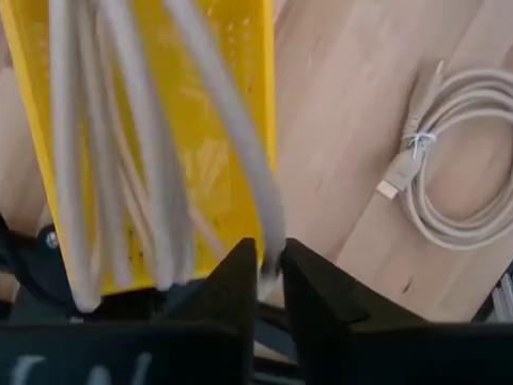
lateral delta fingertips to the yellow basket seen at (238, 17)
left 0.011 m
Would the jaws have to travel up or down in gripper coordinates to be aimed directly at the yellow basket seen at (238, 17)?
up
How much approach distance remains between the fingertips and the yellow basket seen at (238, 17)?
0.114 m
